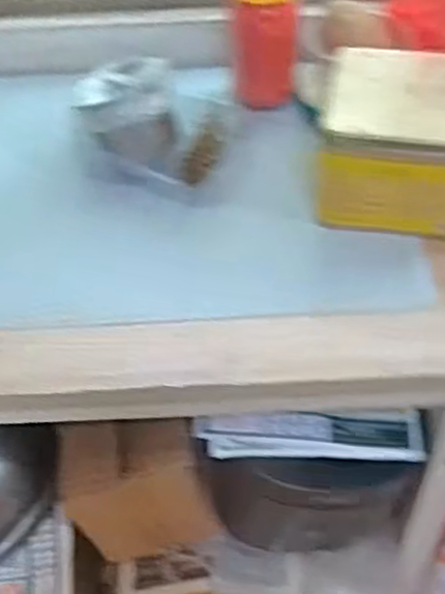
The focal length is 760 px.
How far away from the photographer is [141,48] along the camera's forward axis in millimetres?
1140

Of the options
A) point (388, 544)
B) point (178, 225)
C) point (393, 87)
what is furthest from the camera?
point (388, 544)

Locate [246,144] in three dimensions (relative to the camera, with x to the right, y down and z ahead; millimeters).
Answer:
(32, -191, 1026)

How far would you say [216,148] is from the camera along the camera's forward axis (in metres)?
0.992

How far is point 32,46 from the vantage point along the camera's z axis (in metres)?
1.141

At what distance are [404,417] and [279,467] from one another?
174 millimetres

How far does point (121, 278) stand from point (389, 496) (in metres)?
0.474

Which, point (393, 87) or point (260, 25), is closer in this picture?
point (393, 87)

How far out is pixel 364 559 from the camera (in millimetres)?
1100

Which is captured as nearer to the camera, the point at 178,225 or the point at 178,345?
the point at 178,345

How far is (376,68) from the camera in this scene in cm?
92.0

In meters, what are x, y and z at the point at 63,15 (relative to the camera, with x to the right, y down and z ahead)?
(-0.231, -0.404, 1.201)

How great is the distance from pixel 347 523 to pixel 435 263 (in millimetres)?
398

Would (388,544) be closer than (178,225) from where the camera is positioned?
No

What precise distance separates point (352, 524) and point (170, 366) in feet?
1.409

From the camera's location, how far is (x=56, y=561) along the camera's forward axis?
995mm

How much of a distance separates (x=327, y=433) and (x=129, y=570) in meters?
0.381

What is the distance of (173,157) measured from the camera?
1.003m

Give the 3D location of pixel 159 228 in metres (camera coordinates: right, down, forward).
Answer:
(-0.080, -0.085, 1.015)

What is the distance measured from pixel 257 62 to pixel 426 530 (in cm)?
70.6

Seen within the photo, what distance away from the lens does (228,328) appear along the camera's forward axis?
0.806 meters

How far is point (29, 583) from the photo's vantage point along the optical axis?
0.982 m

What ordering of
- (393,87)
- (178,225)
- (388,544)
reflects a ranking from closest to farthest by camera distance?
(393,87)
(178,225)
(388,544)
